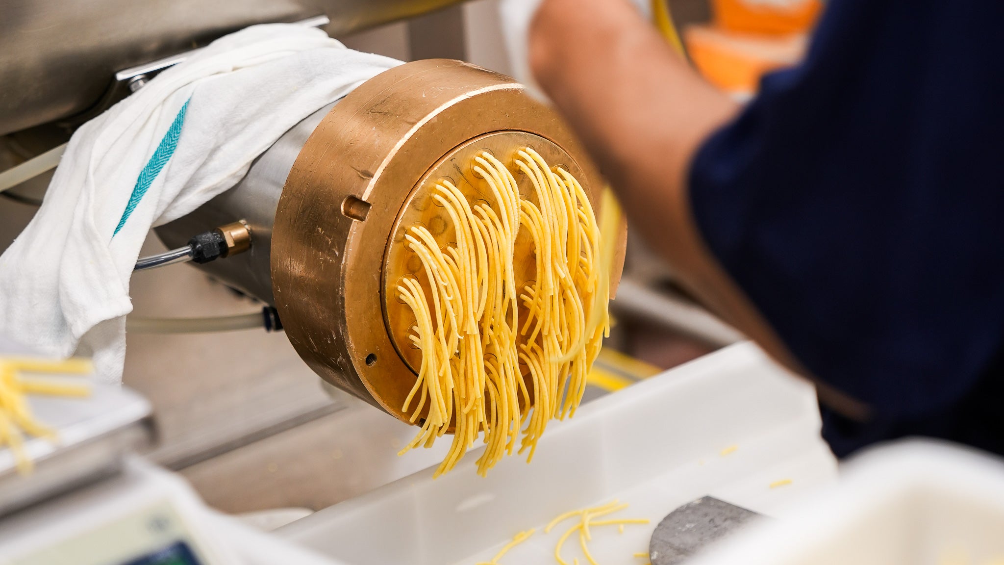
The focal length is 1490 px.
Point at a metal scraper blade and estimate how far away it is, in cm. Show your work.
Position in the image: (695, 529)
Edges: (649, 551), (744, 508)
Size in the image = sqrt((744 - 649)^2 + (551 - 508)^2) = 104 px
True size ≈ 5.0 cm
Distance from the camera = focal length * true size / size in the image = 1490 * 5.0 / 104 = 71.6 cm
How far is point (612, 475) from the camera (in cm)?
76.5
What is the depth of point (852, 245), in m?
0.428
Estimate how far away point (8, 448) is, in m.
0.475
